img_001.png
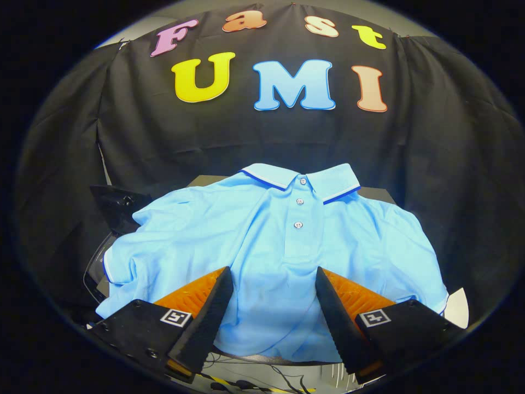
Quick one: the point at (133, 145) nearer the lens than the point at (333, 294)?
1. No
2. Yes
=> 1
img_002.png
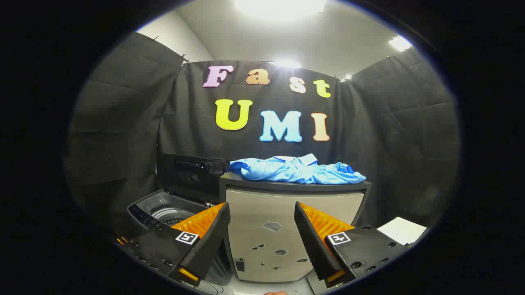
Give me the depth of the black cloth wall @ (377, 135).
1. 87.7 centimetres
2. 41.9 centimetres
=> 1
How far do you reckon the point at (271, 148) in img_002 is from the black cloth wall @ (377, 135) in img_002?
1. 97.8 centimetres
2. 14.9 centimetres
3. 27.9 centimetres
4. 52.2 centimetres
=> 1
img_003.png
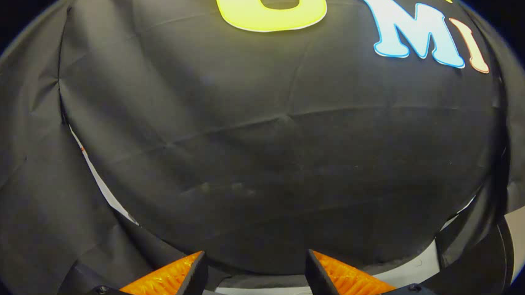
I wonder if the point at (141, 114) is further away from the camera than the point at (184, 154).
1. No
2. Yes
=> 1
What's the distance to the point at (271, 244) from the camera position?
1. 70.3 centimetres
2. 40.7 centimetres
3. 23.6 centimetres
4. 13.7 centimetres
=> 1
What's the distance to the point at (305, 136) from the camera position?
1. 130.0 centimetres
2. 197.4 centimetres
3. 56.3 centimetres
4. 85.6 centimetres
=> 3
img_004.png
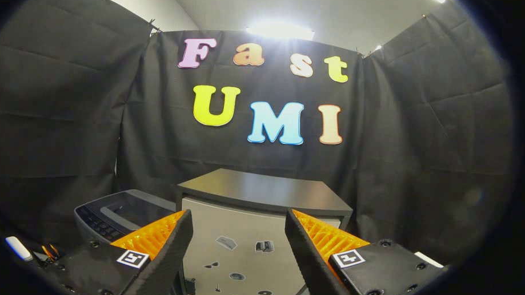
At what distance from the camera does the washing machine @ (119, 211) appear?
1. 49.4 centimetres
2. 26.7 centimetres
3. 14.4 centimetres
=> 1
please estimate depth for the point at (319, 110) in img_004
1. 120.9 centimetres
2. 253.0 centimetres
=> 1
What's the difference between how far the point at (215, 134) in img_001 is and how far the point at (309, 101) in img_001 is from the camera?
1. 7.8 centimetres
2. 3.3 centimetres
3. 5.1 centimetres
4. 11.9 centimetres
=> 4
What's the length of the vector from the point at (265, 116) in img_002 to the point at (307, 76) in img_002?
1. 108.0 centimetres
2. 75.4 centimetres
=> 2
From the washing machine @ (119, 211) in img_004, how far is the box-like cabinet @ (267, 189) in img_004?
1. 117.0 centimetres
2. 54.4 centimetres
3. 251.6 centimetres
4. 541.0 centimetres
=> 2
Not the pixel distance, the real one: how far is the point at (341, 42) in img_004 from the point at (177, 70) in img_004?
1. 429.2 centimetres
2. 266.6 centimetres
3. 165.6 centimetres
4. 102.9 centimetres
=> 2
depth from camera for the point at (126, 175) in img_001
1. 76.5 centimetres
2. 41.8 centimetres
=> 1
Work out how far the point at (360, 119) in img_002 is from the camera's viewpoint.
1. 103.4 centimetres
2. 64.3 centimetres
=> 1
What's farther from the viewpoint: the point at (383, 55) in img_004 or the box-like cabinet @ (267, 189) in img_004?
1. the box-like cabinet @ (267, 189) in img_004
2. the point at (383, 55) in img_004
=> 2
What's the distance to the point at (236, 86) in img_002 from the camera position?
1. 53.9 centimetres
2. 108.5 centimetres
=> 2
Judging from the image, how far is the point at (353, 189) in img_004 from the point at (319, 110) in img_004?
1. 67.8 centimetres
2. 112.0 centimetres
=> 1
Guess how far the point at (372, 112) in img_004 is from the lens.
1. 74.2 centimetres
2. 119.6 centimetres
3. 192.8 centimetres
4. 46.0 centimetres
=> 2
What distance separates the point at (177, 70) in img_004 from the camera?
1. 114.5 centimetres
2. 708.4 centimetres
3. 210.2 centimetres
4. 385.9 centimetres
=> 1
